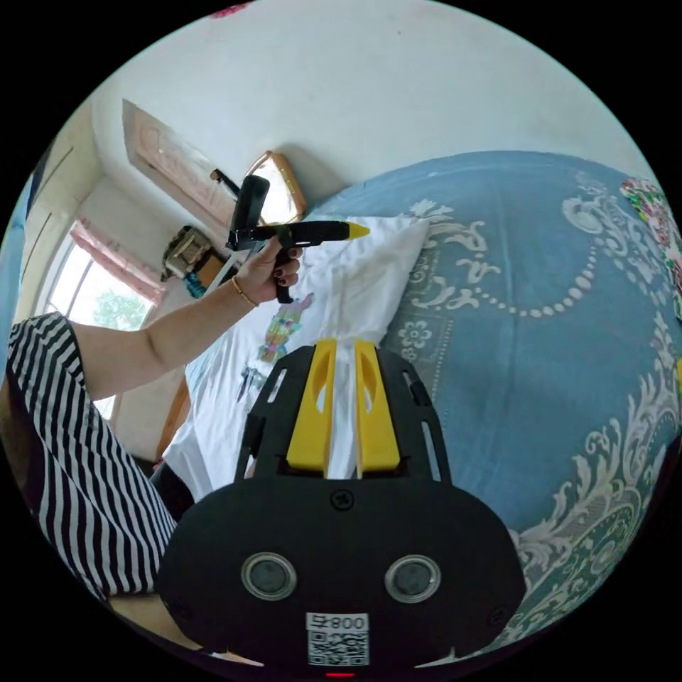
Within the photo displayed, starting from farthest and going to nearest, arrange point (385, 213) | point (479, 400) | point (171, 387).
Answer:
point (171, 387)
point (385, 213)
point (479, 400)

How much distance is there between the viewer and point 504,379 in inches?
5.46

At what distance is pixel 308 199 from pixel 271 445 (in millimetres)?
1038

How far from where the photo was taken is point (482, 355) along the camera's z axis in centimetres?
16.1

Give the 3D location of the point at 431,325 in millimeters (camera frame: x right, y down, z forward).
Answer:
(98, -24, 208)

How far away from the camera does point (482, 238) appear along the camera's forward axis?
212 mm

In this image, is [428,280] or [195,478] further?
[195,478]

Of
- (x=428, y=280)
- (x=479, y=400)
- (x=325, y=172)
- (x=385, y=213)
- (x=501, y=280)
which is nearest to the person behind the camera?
(x=479, y=400)

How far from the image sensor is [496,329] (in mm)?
161

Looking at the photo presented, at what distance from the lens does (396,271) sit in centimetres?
27.3

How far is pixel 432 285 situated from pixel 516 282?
4.09 inches

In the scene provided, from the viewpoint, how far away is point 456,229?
245 mm

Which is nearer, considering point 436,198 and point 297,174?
point 436,198

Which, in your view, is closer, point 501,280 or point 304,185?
point 501,280

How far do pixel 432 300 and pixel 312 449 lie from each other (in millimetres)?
218

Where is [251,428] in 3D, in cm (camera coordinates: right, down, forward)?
(-3.6, 3.1, 6.8)

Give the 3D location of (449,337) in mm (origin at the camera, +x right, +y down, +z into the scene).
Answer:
(110, -10, 189)

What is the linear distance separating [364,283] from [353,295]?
26mm

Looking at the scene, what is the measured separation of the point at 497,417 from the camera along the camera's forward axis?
0.424 ft

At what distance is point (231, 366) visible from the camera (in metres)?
0.466

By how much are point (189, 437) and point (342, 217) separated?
0.754 metres

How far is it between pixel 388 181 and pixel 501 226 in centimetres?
42.7

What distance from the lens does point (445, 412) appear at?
160 mm
